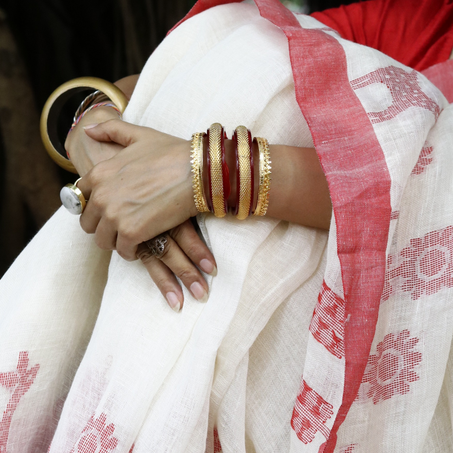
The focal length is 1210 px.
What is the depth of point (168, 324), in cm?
81.8
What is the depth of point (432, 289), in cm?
79.8
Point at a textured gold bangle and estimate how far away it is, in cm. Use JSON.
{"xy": [244, 172], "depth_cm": 80.4}
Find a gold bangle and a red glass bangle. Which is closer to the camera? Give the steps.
Gold bangle: at (57, 109), depth ≈ 99.0 cm
Red glass bangle: at (251, 171), depth ≈ 80.3 cm
Compare the depths: 80.3 < 99.0
Closer: red glass bangle
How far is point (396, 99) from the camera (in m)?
0.81
